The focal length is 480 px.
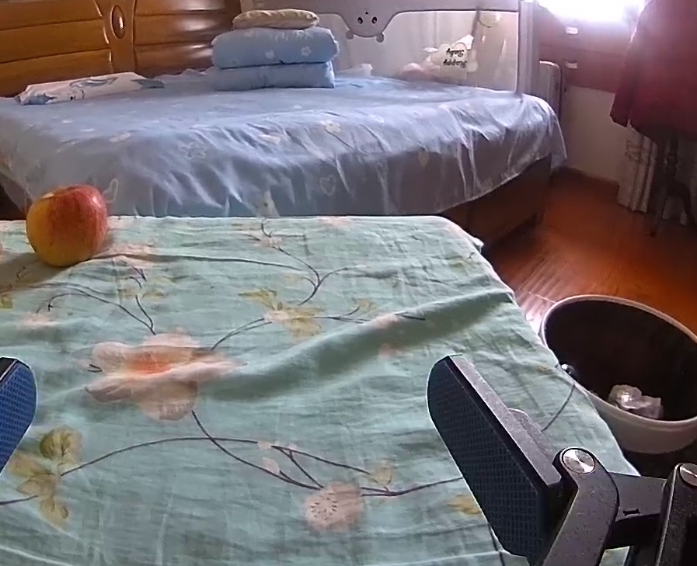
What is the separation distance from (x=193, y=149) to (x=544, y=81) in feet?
6.824

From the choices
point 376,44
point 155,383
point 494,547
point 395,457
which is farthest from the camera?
point 376,44

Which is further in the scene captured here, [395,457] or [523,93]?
[523,93]

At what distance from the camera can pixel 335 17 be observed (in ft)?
7.725

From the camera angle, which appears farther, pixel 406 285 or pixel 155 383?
pixel 406 285

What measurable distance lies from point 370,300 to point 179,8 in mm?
2786

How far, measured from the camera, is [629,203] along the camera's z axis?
7.258 feet

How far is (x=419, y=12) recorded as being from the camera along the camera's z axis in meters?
2.052

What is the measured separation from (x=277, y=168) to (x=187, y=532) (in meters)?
0.627

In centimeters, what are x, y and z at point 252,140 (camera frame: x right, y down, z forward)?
(-15.6, -23.8, 76.3)

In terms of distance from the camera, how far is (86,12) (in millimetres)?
2006

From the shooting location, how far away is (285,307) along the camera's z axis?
0.404m

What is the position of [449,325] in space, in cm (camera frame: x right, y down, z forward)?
(8.3, 3.5, 38.4)

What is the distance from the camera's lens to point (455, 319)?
39.0cm

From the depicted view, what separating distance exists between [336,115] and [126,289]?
66.0 cm

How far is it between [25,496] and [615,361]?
544mm

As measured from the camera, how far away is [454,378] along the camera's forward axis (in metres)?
0.109

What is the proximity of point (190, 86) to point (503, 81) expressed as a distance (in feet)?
4.717

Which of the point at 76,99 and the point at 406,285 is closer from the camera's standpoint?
the point at 406,285

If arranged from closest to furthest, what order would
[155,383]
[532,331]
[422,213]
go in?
[155,383]
[532,331]
[422,213]

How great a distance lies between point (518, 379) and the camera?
32.4 centimetres

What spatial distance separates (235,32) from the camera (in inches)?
68.62

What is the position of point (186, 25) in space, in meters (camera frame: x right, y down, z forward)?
(-0.928, -1.573, 2.501)
